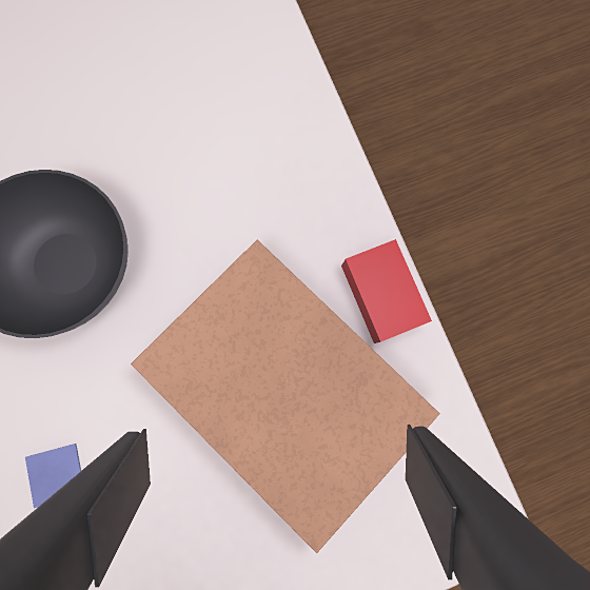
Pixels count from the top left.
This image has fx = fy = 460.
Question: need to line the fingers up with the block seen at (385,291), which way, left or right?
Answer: Right

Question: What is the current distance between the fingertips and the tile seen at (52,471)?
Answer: 0.380 m

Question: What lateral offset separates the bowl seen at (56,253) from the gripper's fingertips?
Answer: Left 0.225 m

